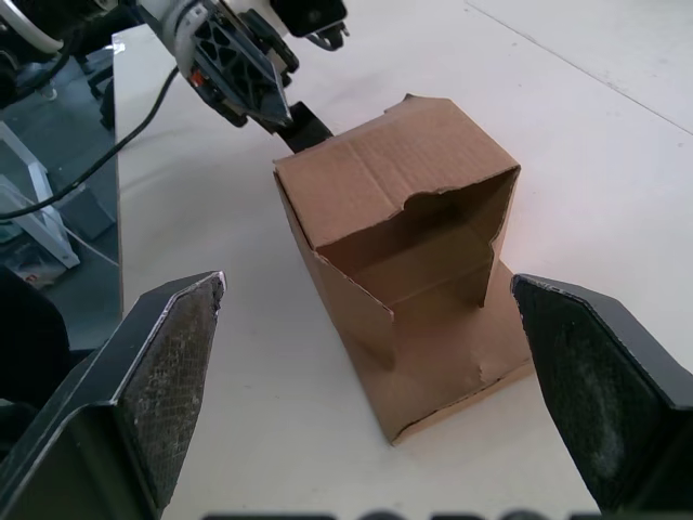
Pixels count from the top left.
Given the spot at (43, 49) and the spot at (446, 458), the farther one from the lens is the spot at (43, 49).
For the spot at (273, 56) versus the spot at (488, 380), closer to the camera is the spot at (488, 380).
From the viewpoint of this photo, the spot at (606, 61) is 35.3 centimeters away.
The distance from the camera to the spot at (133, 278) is 29.2 centimeters.
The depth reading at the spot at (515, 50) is 38.9 centimeters.
